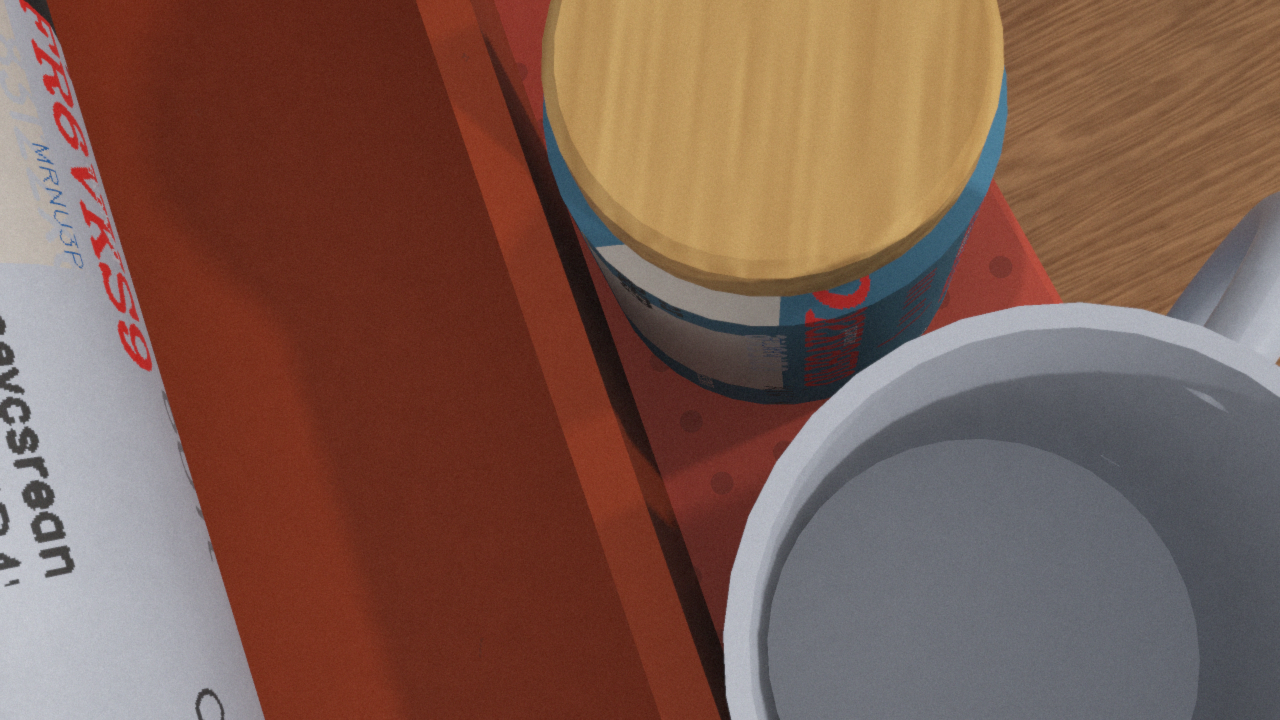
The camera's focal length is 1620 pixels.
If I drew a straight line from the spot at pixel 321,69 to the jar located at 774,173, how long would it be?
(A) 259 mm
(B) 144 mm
B
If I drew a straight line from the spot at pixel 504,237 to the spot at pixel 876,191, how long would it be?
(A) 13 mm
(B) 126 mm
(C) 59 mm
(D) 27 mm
C
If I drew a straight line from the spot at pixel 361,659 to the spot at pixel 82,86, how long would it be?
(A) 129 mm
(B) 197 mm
A
